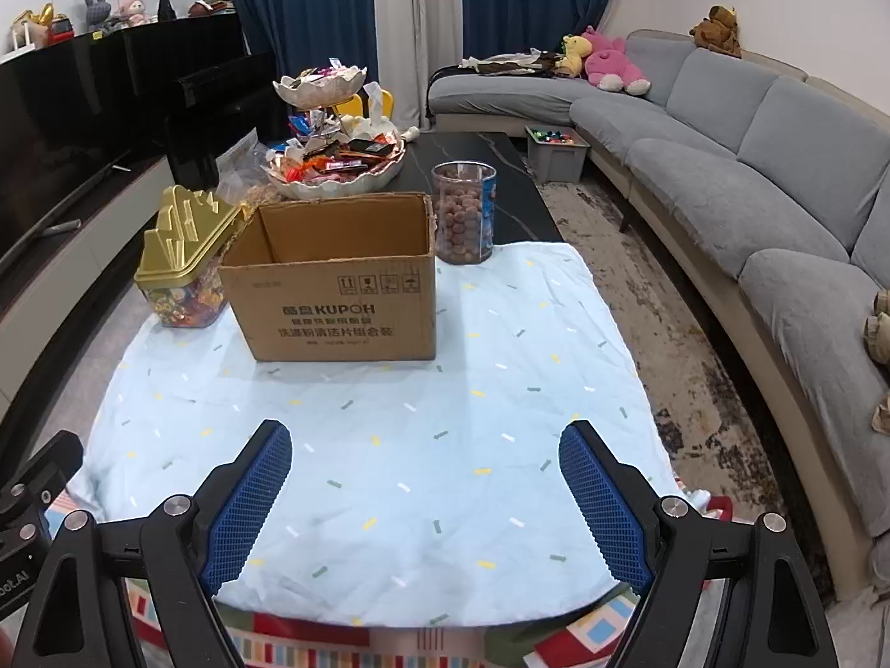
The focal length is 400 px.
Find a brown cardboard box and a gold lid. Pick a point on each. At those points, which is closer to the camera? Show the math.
Brown cardboard box: pixel (321, 280), depth ≈ 39.0 cm
Gold lid: pixel (193, 222), depth ≈ 50.8 cm
Comparison: 39.0 < 50.8
Answer: brown cardboard box
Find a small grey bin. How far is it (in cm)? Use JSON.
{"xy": [553, 161], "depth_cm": 173.3}
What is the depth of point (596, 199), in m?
1.662
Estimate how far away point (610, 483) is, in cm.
8.2
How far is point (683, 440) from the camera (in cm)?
76.6
